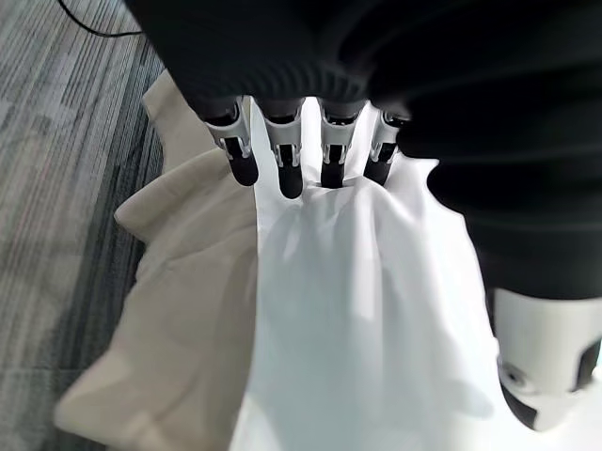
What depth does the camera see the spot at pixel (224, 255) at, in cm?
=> 21.1 centimetres.
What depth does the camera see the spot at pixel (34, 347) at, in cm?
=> 39.3 centimetres.
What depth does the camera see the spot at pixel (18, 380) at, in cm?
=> 37.3 centimetres.
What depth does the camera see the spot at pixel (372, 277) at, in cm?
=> 15.7 centimetres.
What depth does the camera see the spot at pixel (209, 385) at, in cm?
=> 17.8 centimetres.
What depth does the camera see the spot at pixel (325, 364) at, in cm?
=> 15.0 centimetres.
